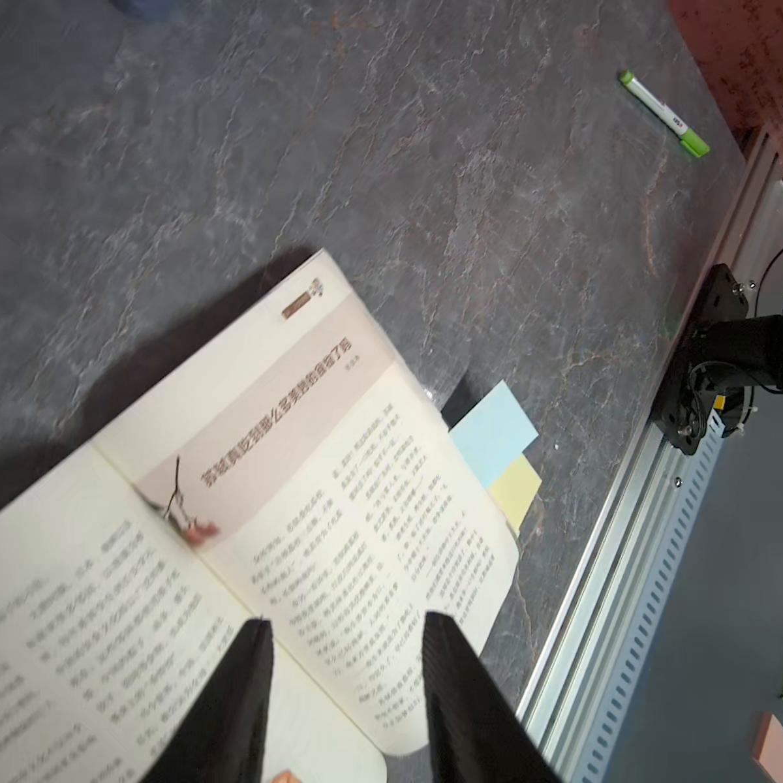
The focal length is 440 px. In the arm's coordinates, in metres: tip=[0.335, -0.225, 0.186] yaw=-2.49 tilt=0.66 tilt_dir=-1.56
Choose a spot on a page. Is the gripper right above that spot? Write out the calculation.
Page: at (307, 474)
Where the gripper would land: (229, 502)
Gap right in the picture: about 0.043 m
Gap up in the picture: about 0.011 m
Picture right, in the arm's axes = (cos(yaw), sin(yaw)) = (cos(-2.49), sin(-2.49)) = (-0.795, -0.606)
Picture up, in the arm's axes = (-sin(yaw), cos(yaw)) = (0.606, -0.795)
Move = gap right * picture right + gap up * picture up = 0.043 * (-0.795, -0.606) + 0.011 * (0.606, -0.795) = (-0.028, -0.035) m
Goal = tip + move = (0.335, -0.225) + (-0.028, -0.035) = (0.307, -0.260) m
Distance to move = sqrt((-0.028)^2 + (-0.035)^2) = 0.045 m
Lined up (within 0.02 m)? 0.045 >= 0.02, so no
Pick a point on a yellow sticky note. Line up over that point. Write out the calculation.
Yellow sticky note: at (511, 491)
Where the gripper would land: (229, 502)
Gap right in the picture: about 0.225 m
Gap up in the picture: about -0.016 m (measured in the arm's xy plane; from this camera angle, the point appears above the landing spot)
Picture right, in the arm's axes = (cos(yaw), sin(yaw)) = (cos(-2.49), sin(-2.49)) = (-0.795, -0.606)
Picture up, in the arm's axes = (-sin(yaw), cos(yaw)) = (0.606, -0.795)
Move = gap right * picture right + gap up * picture up = 0.225 * (-0.795, -0.606) + (-0.016) * (0.606, -0.795) = (-0.189, -0.124) m
Goal = tip + move = (0.335, -0.225) + (-0.189, -0.124) = (0.146, -0.349) m
Distance to move = sqrt((-0.189)^2 + (-0.124)^2) = 0.226 m
Already lined up (within 0.02 m)? 0.226 >= 0.02, so no
